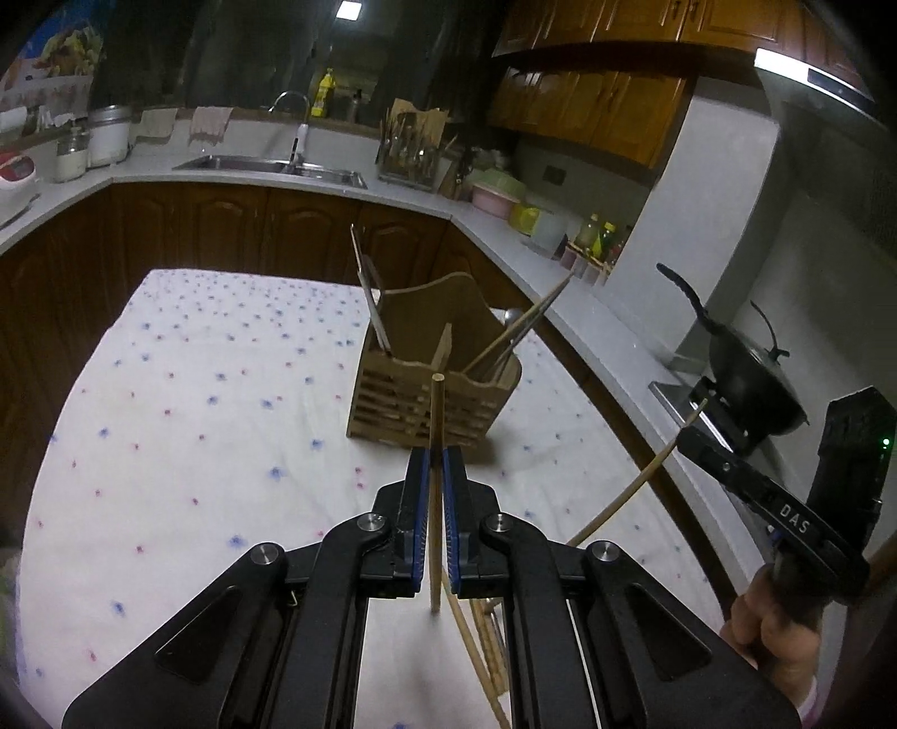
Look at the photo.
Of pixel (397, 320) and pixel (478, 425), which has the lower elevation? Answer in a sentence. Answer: It's pixel (478, 425).
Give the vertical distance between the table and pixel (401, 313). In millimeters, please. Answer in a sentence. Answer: Its height is 123 millimetres.
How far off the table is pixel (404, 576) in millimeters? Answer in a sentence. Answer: Its height is 208 millimetres.
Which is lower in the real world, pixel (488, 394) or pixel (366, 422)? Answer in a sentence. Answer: It's pixel (366, 422).
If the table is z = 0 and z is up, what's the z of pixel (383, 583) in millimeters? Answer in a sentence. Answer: It's 206 millimetres up.
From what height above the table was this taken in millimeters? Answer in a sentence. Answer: It's 285 millimetres up.
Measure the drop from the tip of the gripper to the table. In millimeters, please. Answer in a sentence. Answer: I'd estimate 184 millimetres.
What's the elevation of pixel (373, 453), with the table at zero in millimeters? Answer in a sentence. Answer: Its height is 0 millimetres.
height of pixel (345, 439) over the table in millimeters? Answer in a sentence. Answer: Its height is 0 millimetres.
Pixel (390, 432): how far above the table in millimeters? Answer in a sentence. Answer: It's 19 millimetres up.
